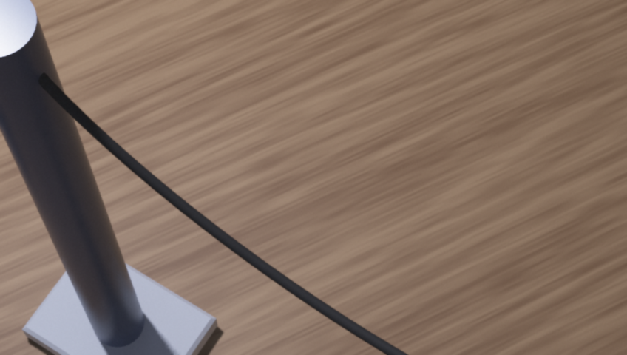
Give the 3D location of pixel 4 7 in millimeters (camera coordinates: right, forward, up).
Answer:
(-104, 471, 57)

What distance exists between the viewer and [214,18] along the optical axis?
0.839 metres

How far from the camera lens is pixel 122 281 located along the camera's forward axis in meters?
0.671

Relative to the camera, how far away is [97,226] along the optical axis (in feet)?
1.987

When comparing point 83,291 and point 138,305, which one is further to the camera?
point 138,305

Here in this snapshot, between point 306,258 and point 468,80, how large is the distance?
0.480 feet

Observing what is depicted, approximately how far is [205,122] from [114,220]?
0.258 ft

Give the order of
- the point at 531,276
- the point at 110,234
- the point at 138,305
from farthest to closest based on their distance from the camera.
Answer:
1. the point at 531,276
2. the point at 138,305
3. the point at 110,234

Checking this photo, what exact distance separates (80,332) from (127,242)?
0.062m

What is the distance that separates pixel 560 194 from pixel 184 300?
0.716 ft

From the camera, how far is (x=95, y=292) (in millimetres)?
663

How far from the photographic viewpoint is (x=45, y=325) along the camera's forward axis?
0.742 m

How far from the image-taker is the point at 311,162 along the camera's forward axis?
798 millimetres

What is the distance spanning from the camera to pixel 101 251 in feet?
2.057

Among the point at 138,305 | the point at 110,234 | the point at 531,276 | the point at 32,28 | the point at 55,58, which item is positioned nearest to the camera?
the point at 32,28

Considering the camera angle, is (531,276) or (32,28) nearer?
(32,28)

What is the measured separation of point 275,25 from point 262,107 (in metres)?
0.056

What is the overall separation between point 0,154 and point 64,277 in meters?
0.094

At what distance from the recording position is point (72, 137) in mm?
537

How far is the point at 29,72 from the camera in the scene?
0.478 m

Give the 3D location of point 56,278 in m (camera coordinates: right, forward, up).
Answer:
(-0.141, 0.769, -0.055)

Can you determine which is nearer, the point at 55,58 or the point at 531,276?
the point at 531,276

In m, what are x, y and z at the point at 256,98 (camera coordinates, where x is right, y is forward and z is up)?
(-0.033, 0.816, 0.046)
